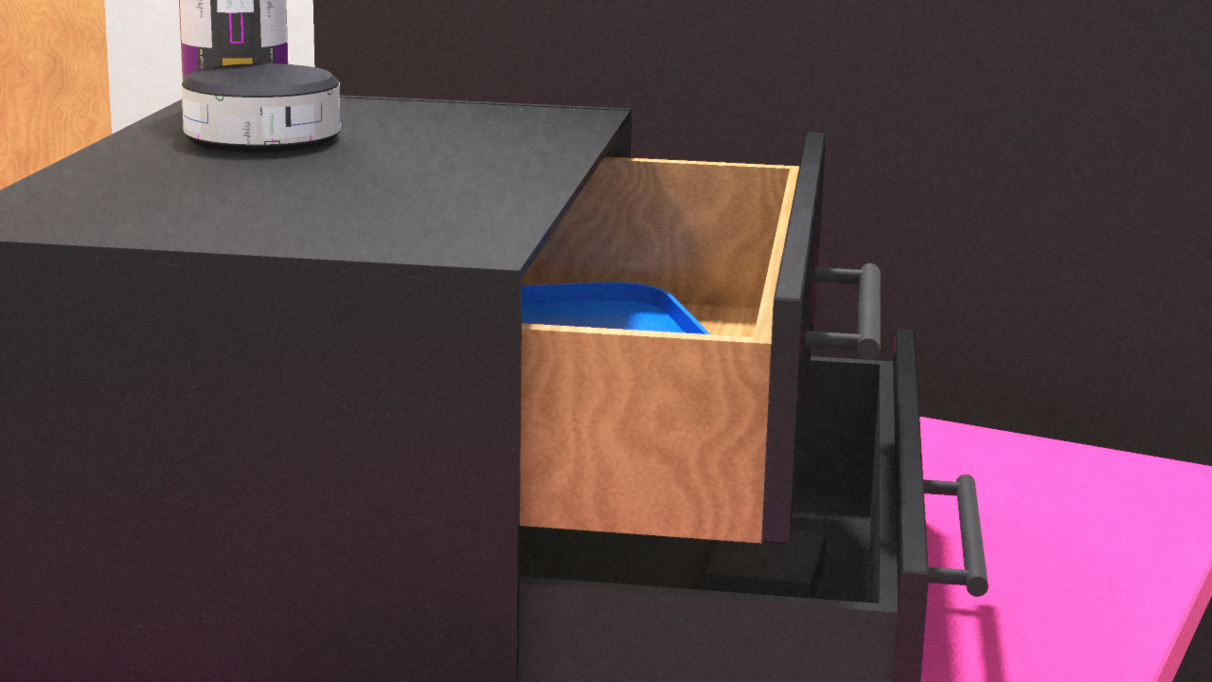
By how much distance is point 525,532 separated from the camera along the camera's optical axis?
1.144 meters

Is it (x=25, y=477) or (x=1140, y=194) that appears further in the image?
(x=1140, y=194)

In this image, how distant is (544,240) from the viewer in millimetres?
875

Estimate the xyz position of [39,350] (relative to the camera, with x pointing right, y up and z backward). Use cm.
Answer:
(-24.9, -0.4, -85.1)

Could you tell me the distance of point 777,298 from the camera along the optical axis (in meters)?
0.808

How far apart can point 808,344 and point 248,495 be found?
0.906 feet

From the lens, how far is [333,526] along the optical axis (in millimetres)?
857

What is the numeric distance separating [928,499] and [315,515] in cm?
50.2

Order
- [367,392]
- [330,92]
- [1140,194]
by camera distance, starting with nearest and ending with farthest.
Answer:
[367,392] < [330,92] < [1140,194]

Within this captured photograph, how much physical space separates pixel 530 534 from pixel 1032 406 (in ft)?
1.541

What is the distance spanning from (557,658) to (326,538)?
0.117 m

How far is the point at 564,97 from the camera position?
154.1 cm

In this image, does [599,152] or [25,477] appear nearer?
[25,477]

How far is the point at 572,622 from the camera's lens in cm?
86.6

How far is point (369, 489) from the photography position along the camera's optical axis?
2.786 feet

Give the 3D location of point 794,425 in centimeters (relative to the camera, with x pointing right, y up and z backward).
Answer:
(8.0, -3.6, -82.2)

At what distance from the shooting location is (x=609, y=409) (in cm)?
83.4
